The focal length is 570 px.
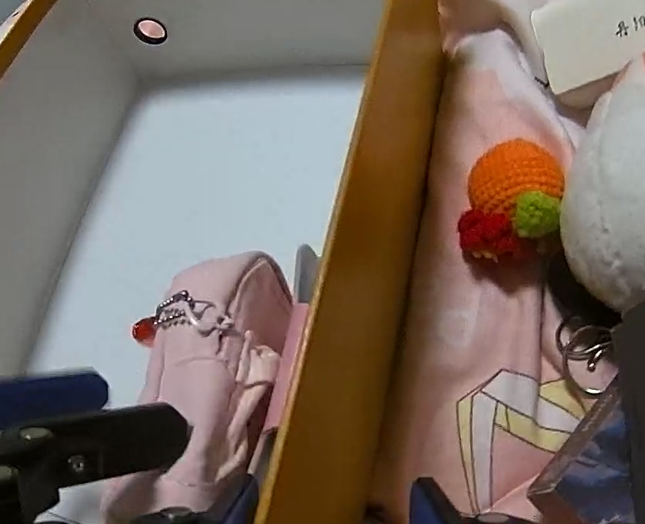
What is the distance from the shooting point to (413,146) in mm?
219

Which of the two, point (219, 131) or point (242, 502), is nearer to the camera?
point (242, 502)

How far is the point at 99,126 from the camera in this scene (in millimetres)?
323

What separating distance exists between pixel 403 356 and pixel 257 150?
0.14 m

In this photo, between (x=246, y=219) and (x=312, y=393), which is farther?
(x=246, y=219)

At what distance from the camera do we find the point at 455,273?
22.3 cm

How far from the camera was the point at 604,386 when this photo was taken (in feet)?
0.61

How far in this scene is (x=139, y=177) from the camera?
315 mm

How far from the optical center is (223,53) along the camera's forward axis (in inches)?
12.06

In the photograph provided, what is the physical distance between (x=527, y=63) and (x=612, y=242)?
4.69 inches

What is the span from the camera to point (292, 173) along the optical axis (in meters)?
0.28

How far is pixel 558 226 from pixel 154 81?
0.843 ft

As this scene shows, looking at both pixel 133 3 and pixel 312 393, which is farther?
pixel 133 3

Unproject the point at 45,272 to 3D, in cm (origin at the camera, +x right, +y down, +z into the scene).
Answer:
(-15.4, 0.1, 28.9)

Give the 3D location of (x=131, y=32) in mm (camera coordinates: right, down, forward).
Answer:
(-110, -136, 297)

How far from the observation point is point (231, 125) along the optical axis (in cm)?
30.8

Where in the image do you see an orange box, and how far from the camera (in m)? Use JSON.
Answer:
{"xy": [346, 312], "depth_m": 0.156}

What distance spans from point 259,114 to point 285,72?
31 millimetres
